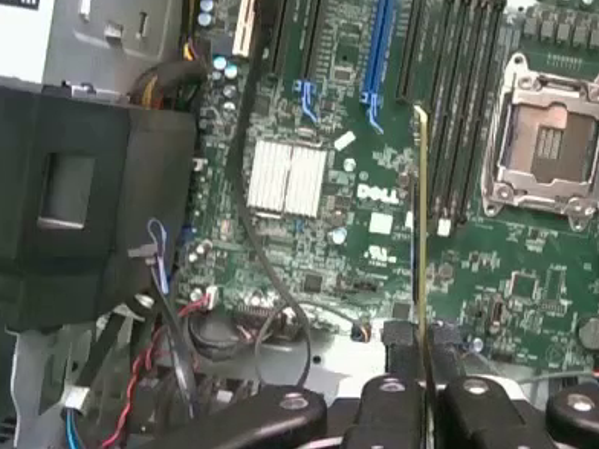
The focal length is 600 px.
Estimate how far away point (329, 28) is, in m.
0.382
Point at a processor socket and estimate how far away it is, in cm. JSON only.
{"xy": [547, 132], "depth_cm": 38.1}
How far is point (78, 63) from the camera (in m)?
0.264
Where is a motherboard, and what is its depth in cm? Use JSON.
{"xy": [534, 20], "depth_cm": 38.2}
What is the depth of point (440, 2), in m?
0.381
